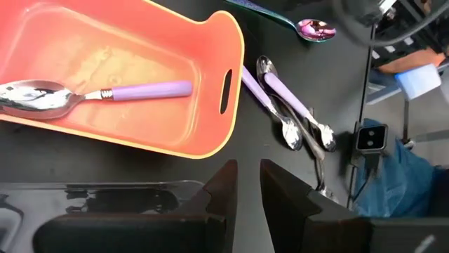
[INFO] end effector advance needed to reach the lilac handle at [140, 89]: 12.9 cm.
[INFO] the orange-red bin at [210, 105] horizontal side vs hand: Left.
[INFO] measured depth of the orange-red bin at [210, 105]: 23.9 cm.
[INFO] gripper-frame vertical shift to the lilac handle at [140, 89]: Up 1.5 cm.
